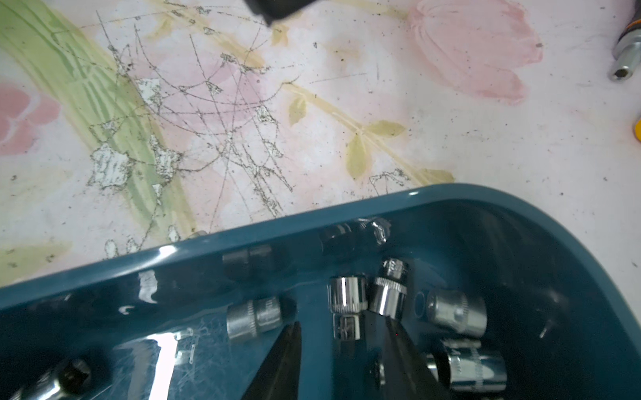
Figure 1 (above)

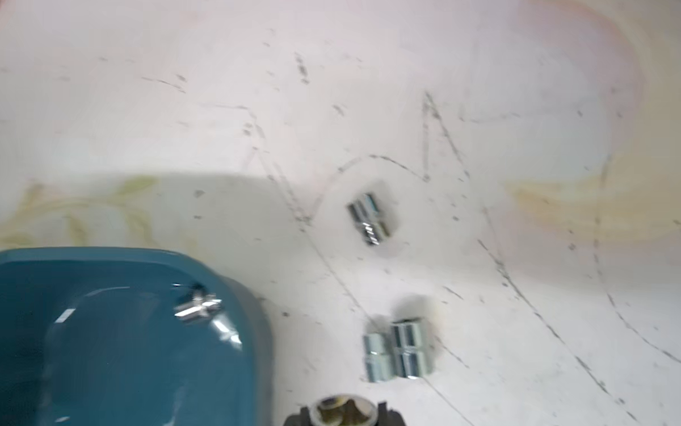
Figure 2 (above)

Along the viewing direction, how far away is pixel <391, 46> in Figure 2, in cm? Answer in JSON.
{"value_cm": 23.8}

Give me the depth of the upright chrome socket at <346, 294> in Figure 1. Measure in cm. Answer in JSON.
{"value_cm": 12.4}

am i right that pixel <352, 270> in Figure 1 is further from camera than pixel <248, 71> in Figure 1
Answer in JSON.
{"value": false}

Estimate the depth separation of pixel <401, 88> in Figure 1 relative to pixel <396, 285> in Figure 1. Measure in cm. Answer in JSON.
{"value_cm": 5.5}

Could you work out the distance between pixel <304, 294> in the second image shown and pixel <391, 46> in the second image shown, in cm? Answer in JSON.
{"value_cm": 15.1}

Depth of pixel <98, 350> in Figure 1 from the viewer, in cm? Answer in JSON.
{"value_cm": 13.0}

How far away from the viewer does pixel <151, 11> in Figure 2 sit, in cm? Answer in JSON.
{"value_cm": 26.4}

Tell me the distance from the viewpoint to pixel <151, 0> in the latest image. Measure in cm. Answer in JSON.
{"value_cm": 26.5}

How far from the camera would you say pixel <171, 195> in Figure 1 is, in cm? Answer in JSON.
{"value_cm": 15.7}

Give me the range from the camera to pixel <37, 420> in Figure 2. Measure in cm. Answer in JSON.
{"value_cm": 22.7}

